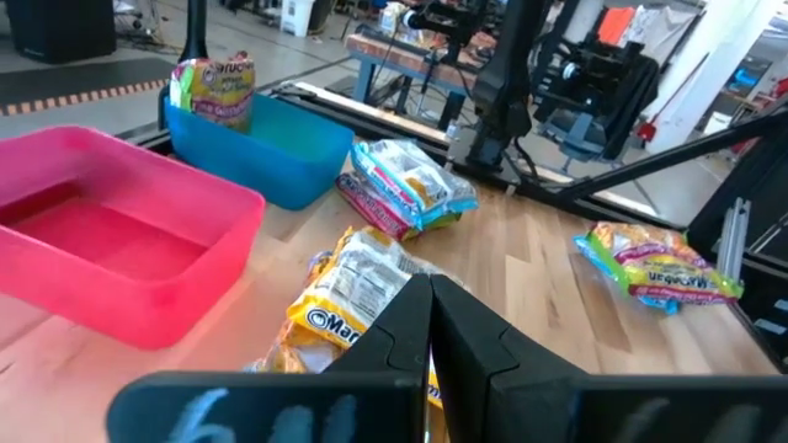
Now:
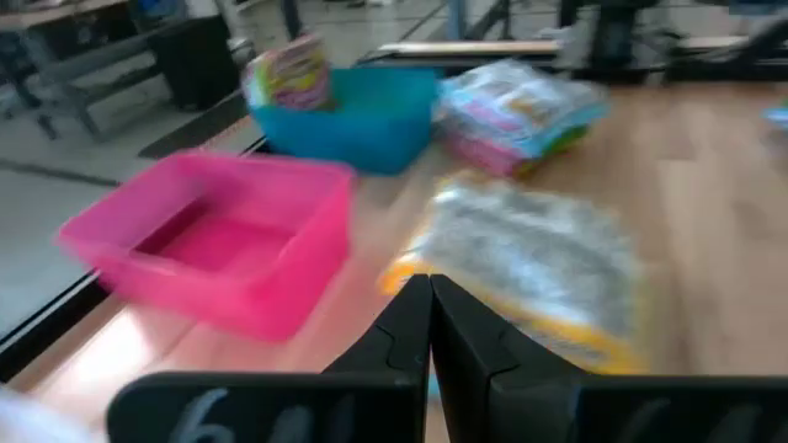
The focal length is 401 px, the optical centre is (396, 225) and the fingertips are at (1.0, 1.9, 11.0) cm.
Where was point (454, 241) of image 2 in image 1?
[356, 286]
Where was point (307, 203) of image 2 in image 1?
[216, 217]
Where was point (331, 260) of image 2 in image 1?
[229, 279]
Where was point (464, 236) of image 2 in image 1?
[365, 284]
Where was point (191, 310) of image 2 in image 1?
[66, 303]
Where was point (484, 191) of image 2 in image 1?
[384, 248]
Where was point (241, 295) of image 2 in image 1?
[141, 297]
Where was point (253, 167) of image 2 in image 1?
[158, 165]
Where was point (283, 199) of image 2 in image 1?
[188, 207]
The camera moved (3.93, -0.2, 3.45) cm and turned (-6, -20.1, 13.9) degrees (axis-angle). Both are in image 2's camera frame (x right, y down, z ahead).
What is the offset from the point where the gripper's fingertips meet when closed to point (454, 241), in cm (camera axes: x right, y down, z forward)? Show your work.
In image 1: (356, 286)
Lens distortion: small
With the camera's turn undone = (356, 286) rotated by (6, 20.1, -13.9) degrees = (509, 235)
Shift in x = 509 - 454 = 55 px
Pixels from centre = 509 - 396 = 113 px
Depth = (focal length * move right - pixels from centre * move ahead) / shift = (401 * 3.93 - 113 * 3.45) / 55 = (1575.93 - 389.85) / 55 = 1186.08 / 55 = 21.6 cm
Right of the camera = (x - centre x) * depth / focal length = (454 - 396) * 21.6 / 401 = 3.1 cm
Down from the camera = (y - centre y) * depth / focal length = (241 - 225) * 21.6 / 401 = 0.9 cm
Offset = (right, down, depth) - fingertips = (3.1, 0.9, 21.6) - (1.0, 1.9, 11.0) = (2.1, -1.0, 10.6) cm
Between the fingers? no
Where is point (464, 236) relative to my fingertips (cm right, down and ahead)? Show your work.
In image 1: (365, 284)
Lens distortion: small
With the camera's turn undone = (365, 284) rotated by (6, 20.1, -13.9) degrees = (518, 231)
Shift in x = 518 - 464 = 54 px
Pixels from centre = 518 - 396 = 122 px
Depth = (focal length * move right - pixels from centre * move ahead) / shift = (401 * 3.93 - 122 * 3.45) / 54 = (1575.93 - 420.9) / 54 = 1155.03 / 54 = 21.4 cm
Right of the camera = (x - centre x) * depth / focal length = (464 - 396) * 21.4 / 401 = 3.6 cm
Down from the camera = (y - centre y) * depth / focal length = (236 - 225) * 21.4 / 401 = 0.6 cm
Offset = (right, down, depth) - fingertips = (3.6, 0.6, 21.4) - (1.0, 1.9, 11.0) = (2.6, -1.3, 10.4) cm
Between the fingers? no
